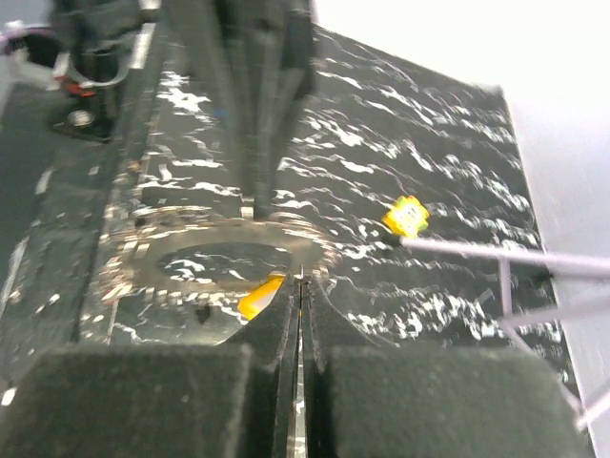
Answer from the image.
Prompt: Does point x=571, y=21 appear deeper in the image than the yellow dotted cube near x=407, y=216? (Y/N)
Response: Y

